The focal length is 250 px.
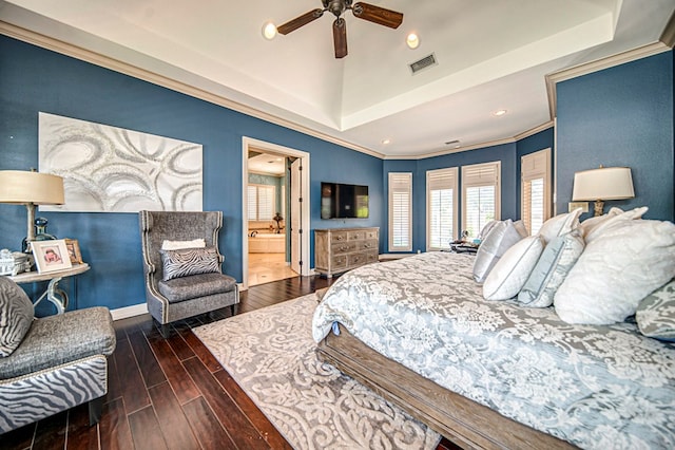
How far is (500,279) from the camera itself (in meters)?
1.33

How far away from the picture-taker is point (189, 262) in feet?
9.18

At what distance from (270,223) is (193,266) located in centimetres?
673

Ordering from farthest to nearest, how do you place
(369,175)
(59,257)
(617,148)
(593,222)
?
(369,175)
(617,148)
(59,257)
(593,222)

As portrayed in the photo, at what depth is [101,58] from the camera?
2.69 m

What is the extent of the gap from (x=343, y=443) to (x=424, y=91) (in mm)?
4017

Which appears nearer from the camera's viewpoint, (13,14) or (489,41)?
(13,14)

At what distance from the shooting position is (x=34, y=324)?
5.11ft

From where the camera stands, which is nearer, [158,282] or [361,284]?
[361,284]

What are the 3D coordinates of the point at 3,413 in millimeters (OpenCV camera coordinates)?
(-1604, 905, 1203)

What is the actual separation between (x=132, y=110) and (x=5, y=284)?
2.31 metres

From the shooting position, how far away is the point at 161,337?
242cm

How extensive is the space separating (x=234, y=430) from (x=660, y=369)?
1.85 metres

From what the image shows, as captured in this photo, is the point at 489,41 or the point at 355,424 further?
the point at 489,41

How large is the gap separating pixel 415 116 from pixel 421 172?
286 cm

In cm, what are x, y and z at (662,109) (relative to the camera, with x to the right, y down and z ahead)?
(306, -109, 235)

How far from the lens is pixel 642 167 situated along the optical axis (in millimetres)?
2453

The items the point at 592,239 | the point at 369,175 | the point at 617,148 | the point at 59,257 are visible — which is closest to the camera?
the point at 592,239

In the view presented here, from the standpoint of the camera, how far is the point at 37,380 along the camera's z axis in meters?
1.27

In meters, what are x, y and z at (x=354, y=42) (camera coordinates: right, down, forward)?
(0.24, -2.46, 3.38)

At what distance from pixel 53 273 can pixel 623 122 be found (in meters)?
5.40

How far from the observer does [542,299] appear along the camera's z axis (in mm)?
1229

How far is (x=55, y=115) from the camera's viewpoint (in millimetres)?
2477
